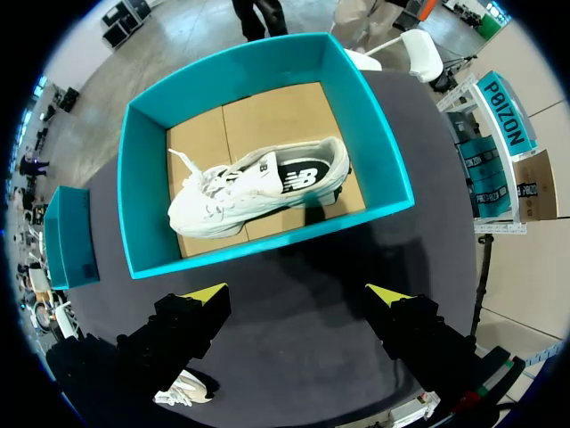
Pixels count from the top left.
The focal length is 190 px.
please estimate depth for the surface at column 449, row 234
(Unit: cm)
32.0
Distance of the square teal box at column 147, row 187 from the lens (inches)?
9.5
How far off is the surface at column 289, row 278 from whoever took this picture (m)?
0.314
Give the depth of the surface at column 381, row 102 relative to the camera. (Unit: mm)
328
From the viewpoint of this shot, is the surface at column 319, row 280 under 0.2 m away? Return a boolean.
False
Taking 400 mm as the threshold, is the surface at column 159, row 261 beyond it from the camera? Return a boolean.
False
